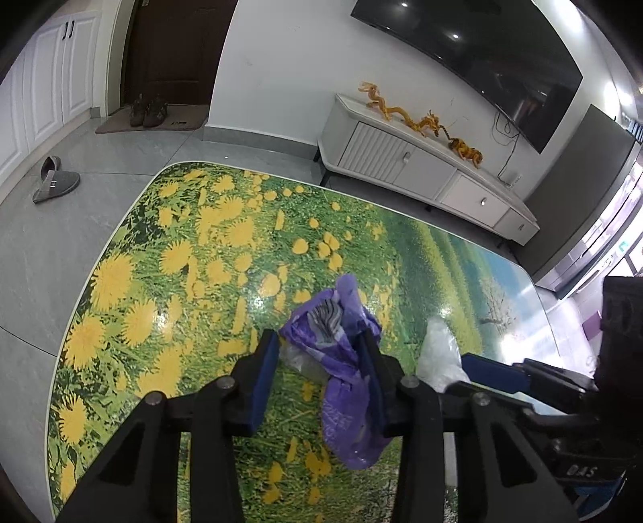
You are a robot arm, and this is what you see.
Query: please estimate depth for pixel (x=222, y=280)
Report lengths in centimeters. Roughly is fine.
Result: 15
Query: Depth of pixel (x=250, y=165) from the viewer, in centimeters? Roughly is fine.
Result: 105
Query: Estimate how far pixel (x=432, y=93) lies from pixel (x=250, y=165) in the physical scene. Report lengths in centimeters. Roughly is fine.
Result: 101
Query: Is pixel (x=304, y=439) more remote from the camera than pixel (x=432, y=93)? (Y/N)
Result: N.
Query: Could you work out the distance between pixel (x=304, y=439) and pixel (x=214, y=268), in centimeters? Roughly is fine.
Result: 11
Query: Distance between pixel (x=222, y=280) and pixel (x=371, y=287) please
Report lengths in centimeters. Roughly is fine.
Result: 11
